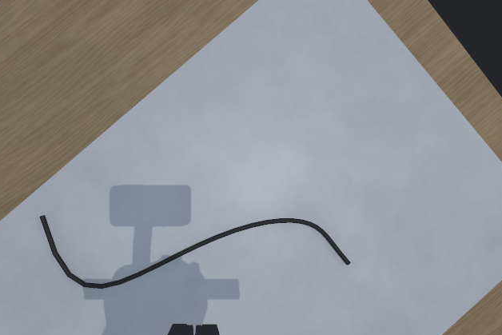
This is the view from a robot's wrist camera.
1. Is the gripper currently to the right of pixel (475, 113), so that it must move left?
No.
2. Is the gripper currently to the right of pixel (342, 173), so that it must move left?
No.
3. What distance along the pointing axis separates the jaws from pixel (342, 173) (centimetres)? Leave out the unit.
20
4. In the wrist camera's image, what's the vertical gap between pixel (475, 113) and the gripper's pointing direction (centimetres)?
3 up
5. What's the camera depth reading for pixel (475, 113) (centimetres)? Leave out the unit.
30
